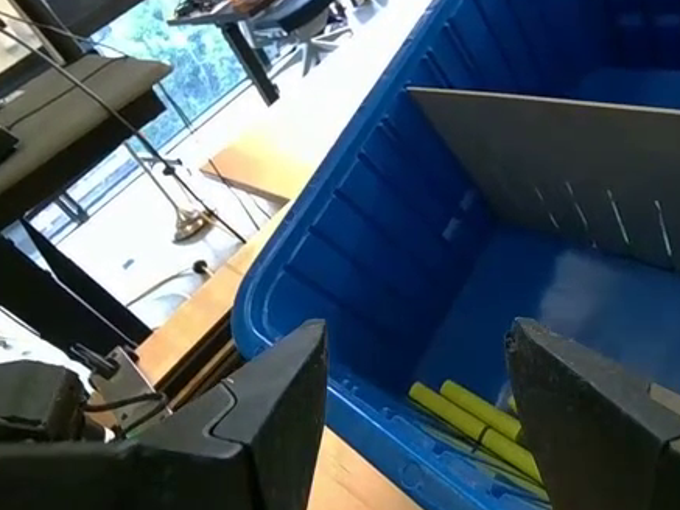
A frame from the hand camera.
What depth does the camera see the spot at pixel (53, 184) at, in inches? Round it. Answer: Approx. 29in.
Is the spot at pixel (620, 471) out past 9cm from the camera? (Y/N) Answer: N.
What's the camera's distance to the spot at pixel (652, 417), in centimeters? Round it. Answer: Approx. 6cm.
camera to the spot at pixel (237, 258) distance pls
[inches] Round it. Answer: Approx. 28in.
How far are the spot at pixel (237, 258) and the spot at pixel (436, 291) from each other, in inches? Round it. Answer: Approx. 14in.
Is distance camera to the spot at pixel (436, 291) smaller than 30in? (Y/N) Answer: Y.
